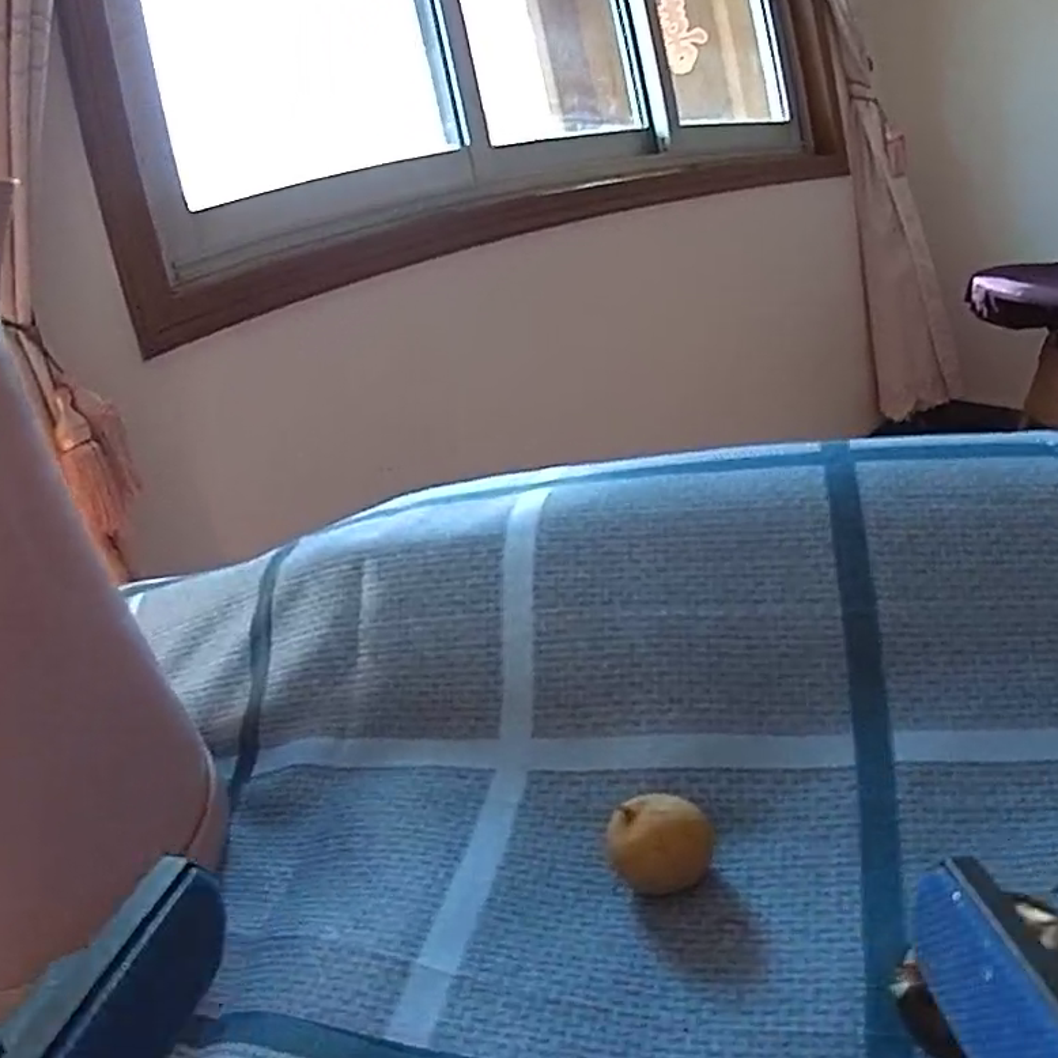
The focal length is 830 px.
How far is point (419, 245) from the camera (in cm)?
106.8
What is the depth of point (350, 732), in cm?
26.7
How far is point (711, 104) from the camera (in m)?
1.631
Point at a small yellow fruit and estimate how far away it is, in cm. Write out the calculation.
Position in the image: (660, 842)
Opposite edges: (605, 844), (713, 844)
Span in pixels = 713 - 605 = 108 px
True span ≈ 2.6 cm
Distance = focal length * true span / span in pixels = 830 * 2.6 / 108 = 20.0 cm
